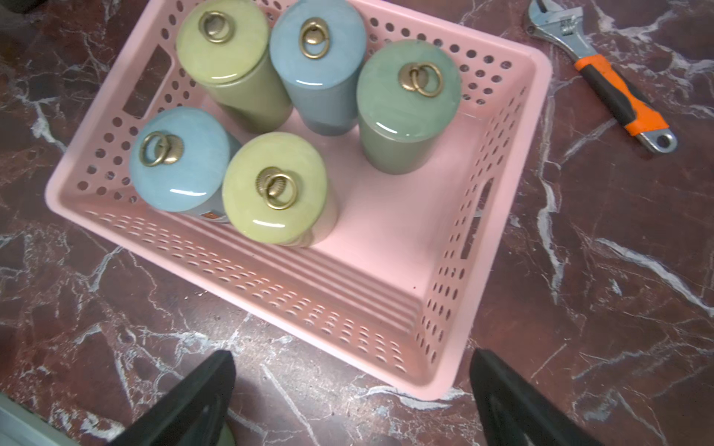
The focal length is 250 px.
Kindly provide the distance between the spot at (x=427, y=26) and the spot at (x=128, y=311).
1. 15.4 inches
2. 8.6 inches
1
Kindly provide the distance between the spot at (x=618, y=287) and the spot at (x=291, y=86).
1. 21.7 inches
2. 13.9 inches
2
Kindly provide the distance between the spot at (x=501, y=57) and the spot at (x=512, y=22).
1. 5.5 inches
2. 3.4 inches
1
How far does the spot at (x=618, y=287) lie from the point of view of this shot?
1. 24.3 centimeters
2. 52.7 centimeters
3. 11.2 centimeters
1
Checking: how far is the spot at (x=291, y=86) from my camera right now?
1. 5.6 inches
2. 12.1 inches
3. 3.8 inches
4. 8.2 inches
4
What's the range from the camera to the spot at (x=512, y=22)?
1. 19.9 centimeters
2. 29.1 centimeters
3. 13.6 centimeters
2
